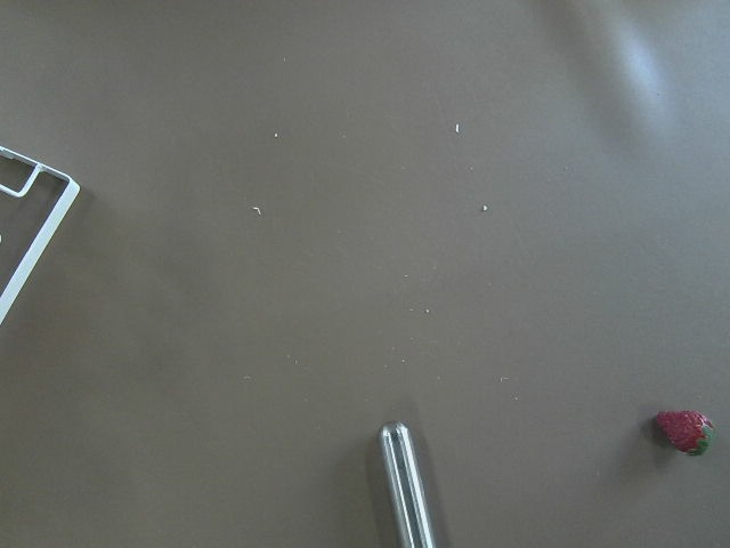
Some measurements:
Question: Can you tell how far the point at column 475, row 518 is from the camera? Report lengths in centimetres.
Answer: 36.6

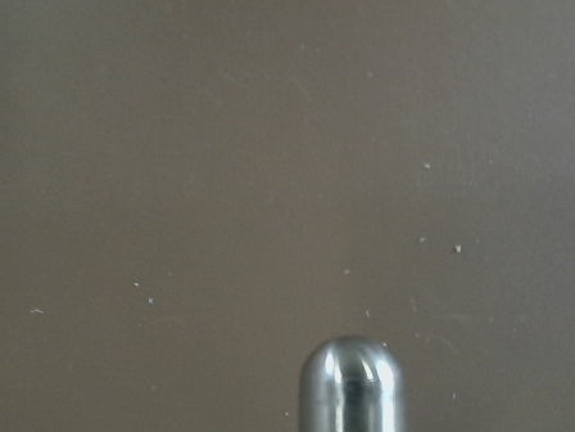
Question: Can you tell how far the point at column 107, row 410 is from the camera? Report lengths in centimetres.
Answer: 17.0

